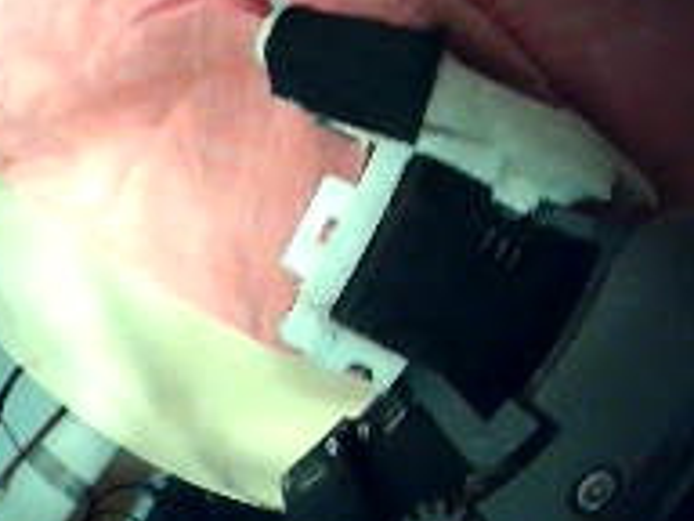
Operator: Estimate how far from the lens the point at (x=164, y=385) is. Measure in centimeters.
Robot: It's roughly 13.0 cm from the lens.
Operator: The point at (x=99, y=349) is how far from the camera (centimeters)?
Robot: I'd estimate 12.4 cm.
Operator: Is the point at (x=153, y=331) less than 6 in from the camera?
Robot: yes
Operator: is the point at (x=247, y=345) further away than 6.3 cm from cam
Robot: yes
